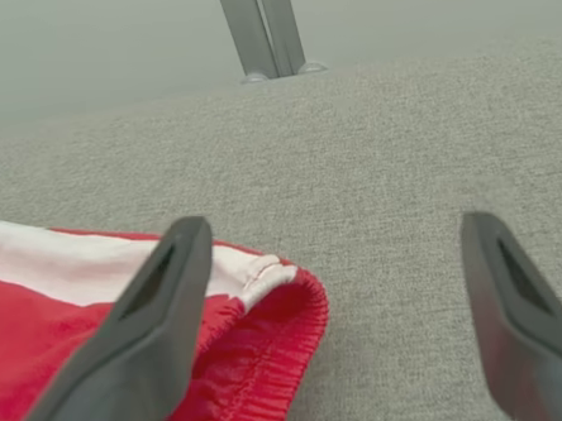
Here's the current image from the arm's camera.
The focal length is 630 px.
The camera depth at the point at (171,306) is 8.9 cm.
Taking the point at (379,264) as the reference, the point at (305,132) is farther away by 9.4 cm.
Going straight from the point at (549,101) to the point at (379,264) covers 13.7 cm.
The point at (70,29) and the point at (420,229) are 59.4 cm apart.
Comparing the point at (52,87) and the point at (549,101), the more distant object is the point at (52,87).
